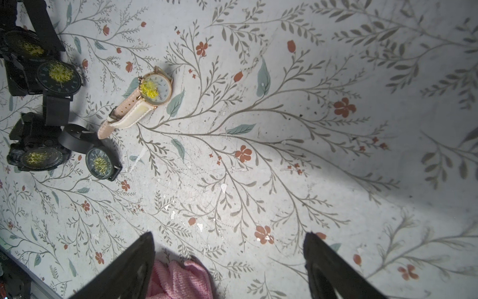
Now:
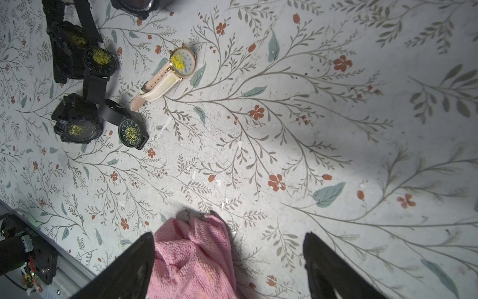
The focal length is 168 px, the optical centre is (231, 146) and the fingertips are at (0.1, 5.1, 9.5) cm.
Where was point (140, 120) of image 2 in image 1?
[111, 147]
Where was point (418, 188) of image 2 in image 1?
[423, 260]
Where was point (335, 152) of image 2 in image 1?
[331, 209]
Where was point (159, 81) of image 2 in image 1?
[129, 110]
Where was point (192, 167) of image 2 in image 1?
[170, 207]
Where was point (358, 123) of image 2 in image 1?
[359, 180]
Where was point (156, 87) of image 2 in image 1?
[126, 116]
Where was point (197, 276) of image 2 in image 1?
out of view
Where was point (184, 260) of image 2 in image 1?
out of view
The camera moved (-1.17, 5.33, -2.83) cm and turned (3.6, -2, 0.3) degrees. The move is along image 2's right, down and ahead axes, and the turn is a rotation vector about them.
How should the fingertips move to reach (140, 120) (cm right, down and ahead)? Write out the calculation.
Same point in image 1: (111, 147)
Lens distortion: small
Without the rotation = (111, 147) rotated by (-3.6, 2, -0.3) degrees = (119, 158)
Parallax in y = 158 − 120 = 38 px
Pixels from centre = 158 − 146 = 12 px
Depth = (focal length × move down − pixels from centre × move ahead) ÷ parallax = (168 × 5.33 − 12 × (-2.83)) ÷ 38 = (895.44 − (-33.96)) ÷ 38 = 929.4 ÷ 38 = 24.5 cm
Right of the camera ≈ -13.3 cm
Down from the camera ≈ -3.6 cm
Offset = (right, down, depth) − fingertips = (-13.3, -3.6, 24.5) − (0.1, 5.1, 9.5) = (-13.4, -8.7, 15.0) cm
Between the fingers? no
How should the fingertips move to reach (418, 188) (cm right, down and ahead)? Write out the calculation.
Same point in image 1: (423, 260)
Lens distortion: small
Without the rotation = (423, 260) rotated by (-3.6, 2, -0.3) degrees = (448, 281)
Parallax in y = 281 − 188 = 93 px
Pixels from centre = 281 − 146 = 135 px
Depth = (focal length × move down − pixels from centre × move ahead) ÷ parallax = (168 × 5.33 − 135 × (-2.83)) ÷ 93 = (895.44 − (-382.05)) ÷ 93 = 1277.49 ÷ 93 = 13.7 cm
Right of the camera ≈ 15.3 cm
Down from the camera ≈ 3.2 cm
Offset = (right, down, depth) − fingertips = (15.3, 3.2, 13.7) − (0.1, 5.1, 9.5) = (15.2, -1.9, 4.2) cm
Between the fingers? no
